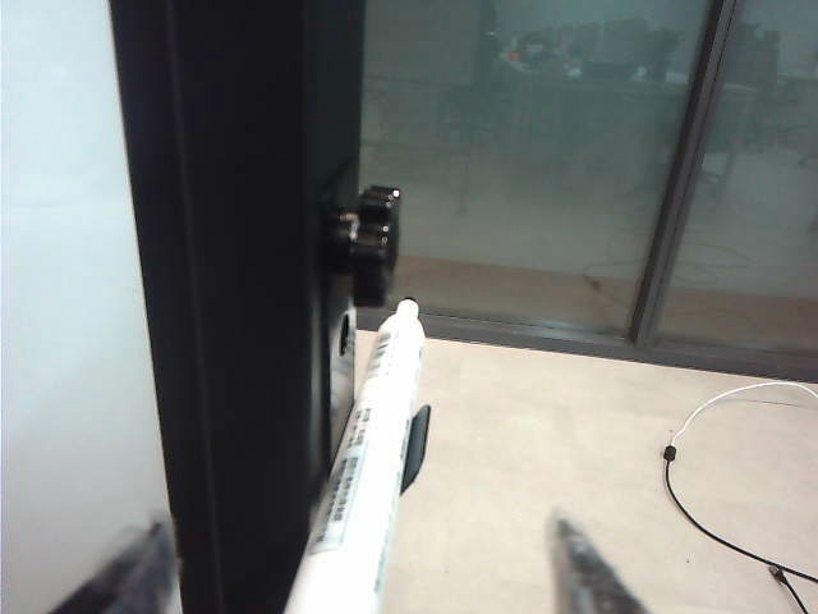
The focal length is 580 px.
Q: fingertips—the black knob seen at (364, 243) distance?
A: I estimate 1.9 inches.
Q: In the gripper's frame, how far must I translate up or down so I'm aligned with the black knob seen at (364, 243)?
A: Shift 1.6 inches up.
